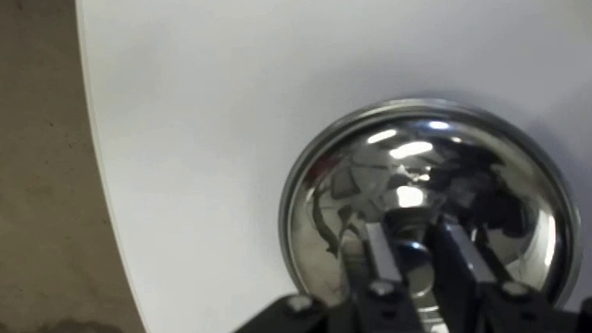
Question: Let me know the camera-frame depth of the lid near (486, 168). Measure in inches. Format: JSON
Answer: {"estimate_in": 7.1}

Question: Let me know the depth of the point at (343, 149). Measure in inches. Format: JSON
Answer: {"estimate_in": 7.4}

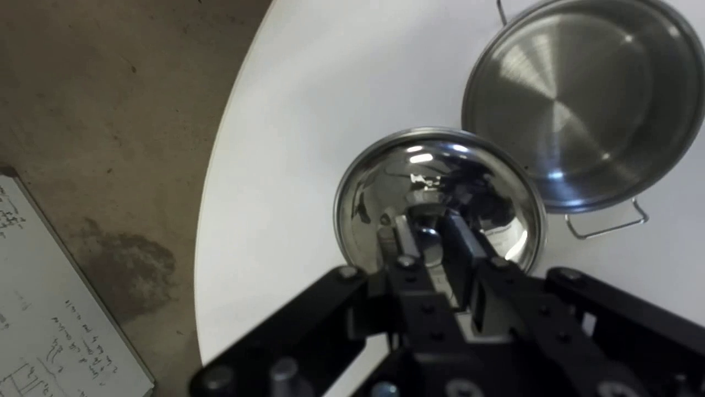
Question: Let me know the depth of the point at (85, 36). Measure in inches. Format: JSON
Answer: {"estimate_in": 44.1}

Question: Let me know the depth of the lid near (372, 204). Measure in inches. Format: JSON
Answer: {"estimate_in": 7.6}

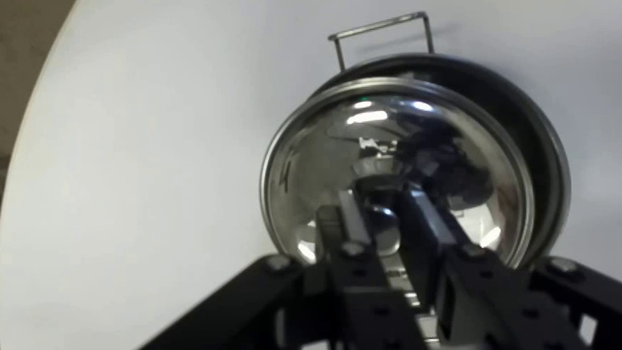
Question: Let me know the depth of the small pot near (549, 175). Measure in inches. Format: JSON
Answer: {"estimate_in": 7.2}

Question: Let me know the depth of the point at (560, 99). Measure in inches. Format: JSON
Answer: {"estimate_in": 7.8}

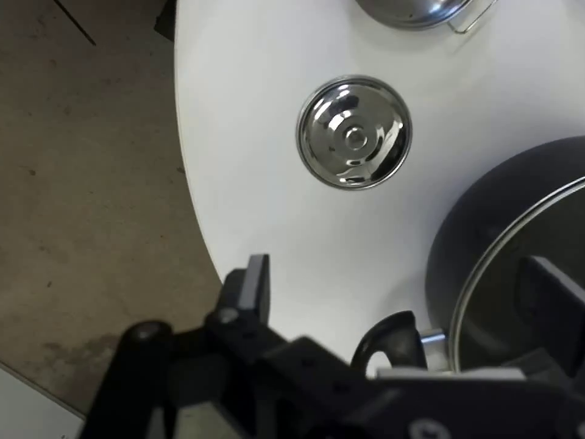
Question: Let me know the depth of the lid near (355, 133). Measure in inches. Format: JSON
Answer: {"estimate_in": 14.4}

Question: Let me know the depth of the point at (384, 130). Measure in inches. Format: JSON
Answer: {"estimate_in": 14.4}

